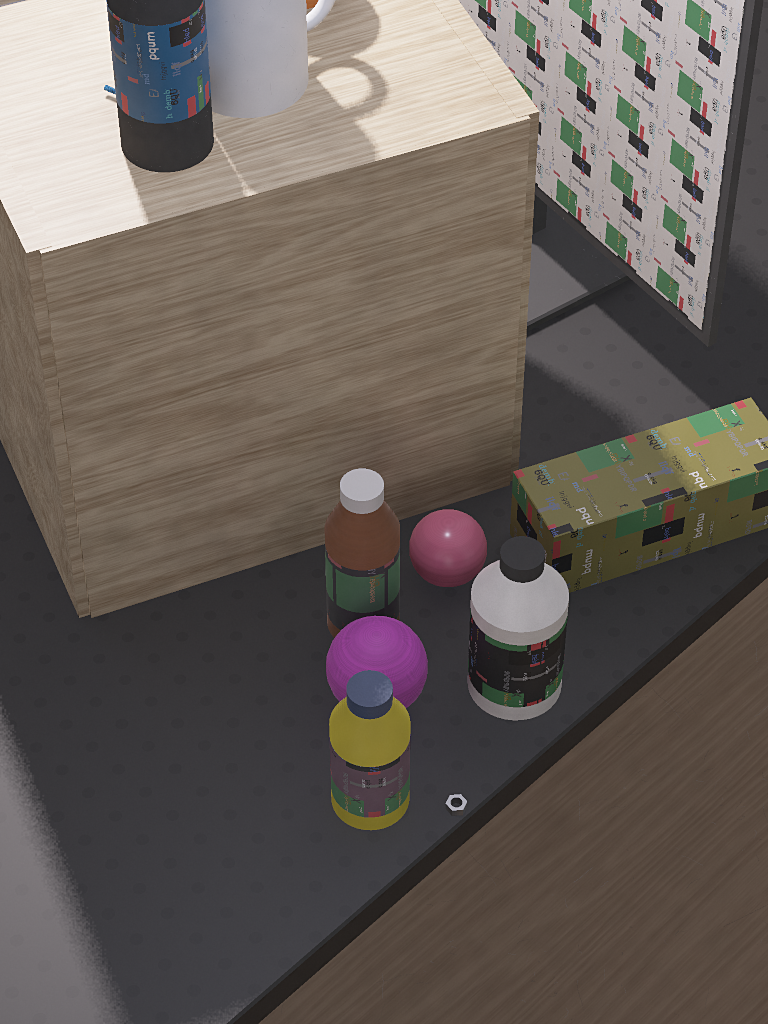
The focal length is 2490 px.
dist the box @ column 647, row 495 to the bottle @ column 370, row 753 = 31 centimetres
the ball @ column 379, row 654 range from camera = 169 centimetres
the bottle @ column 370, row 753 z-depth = 161 centimetres
